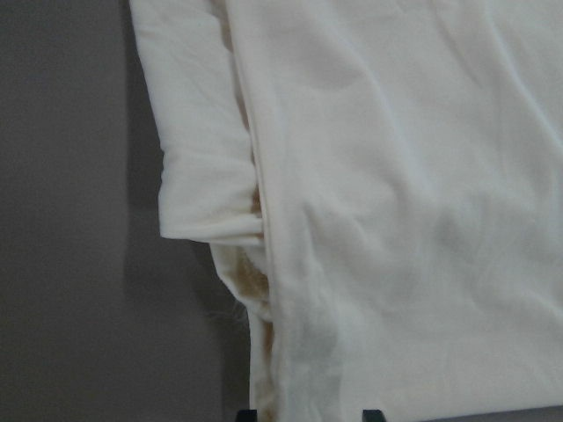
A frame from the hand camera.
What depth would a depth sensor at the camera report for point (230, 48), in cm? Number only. 16.8
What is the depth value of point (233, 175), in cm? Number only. 15.5
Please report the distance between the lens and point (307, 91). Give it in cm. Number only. 17.4
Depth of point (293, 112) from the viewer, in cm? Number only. 17.1
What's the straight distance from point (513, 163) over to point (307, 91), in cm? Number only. 10.4
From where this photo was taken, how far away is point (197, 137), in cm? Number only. 15.5
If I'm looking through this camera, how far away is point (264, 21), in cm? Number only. 17.1
